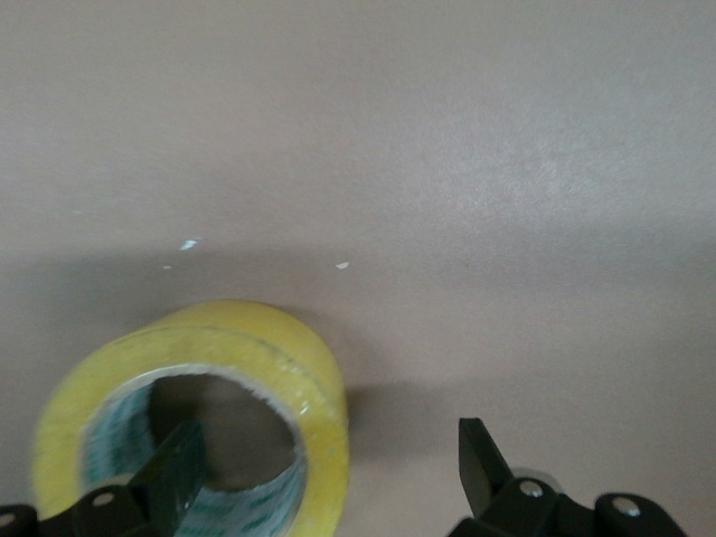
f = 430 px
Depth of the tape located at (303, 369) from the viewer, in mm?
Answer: ~145 mm.
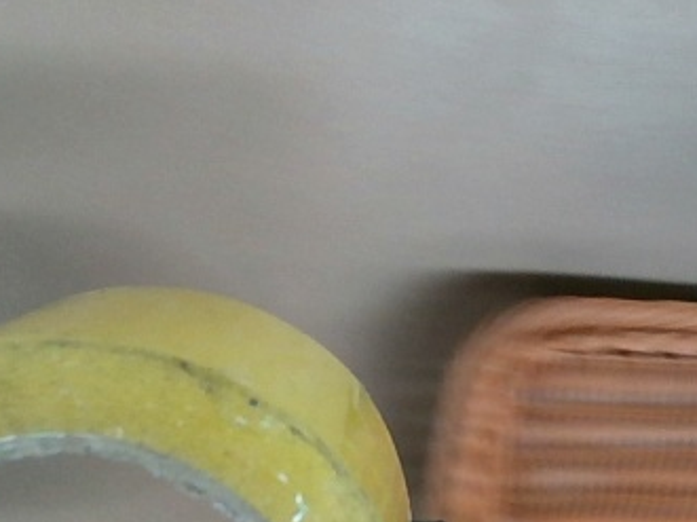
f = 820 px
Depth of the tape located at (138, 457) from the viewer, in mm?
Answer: ~118 mm.
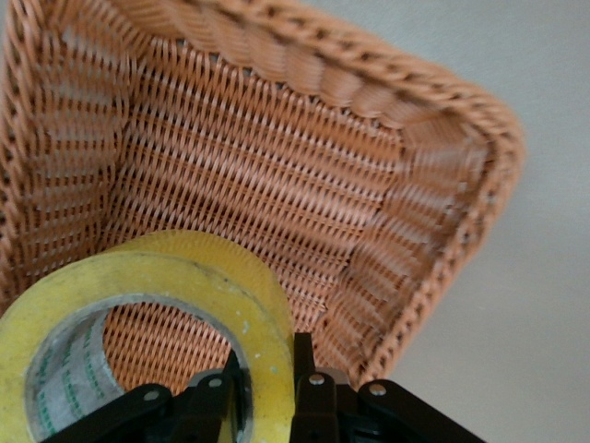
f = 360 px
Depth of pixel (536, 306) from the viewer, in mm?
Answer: ~267 mm.
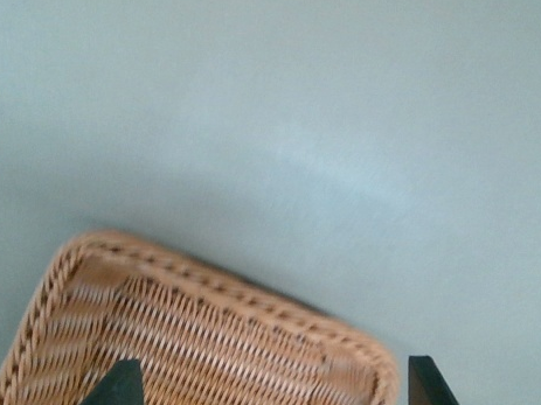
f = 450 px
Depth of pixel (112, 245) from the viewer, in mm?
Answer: ~304 mm.
